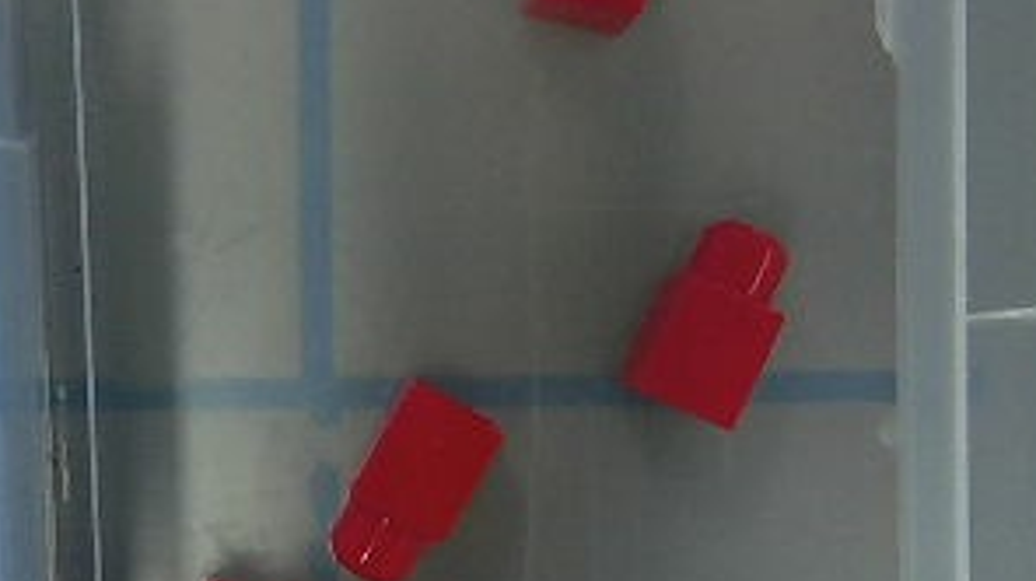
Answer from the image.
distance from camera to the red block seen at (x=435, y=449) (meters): 0.461
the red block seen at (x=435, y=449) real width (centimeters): 3.1
